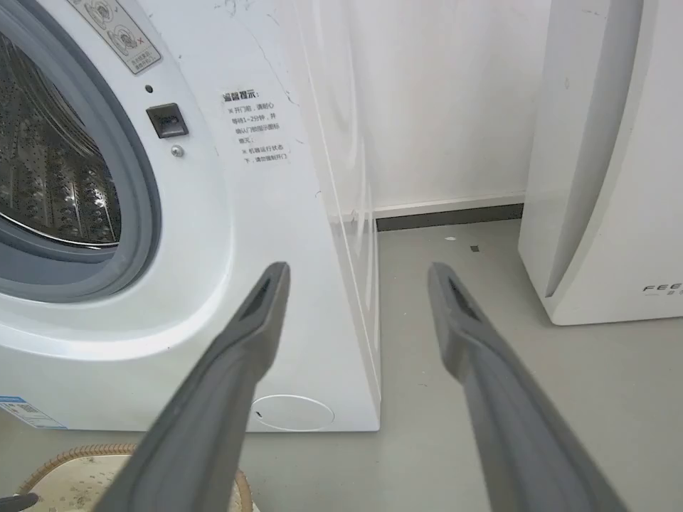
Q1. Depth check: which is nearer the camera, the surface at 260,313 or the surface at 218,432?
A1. surface at 218,432

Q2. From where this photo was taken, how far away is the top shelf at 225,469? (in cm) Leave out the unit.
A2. not in view

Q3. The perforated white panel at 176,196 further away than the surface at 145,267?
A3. not in this picture

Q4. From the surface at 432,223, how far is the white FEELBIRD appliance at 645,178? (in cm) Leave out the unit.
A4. 50.3

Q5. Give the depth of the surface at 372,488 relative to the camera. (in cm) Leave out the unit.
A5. 46.7

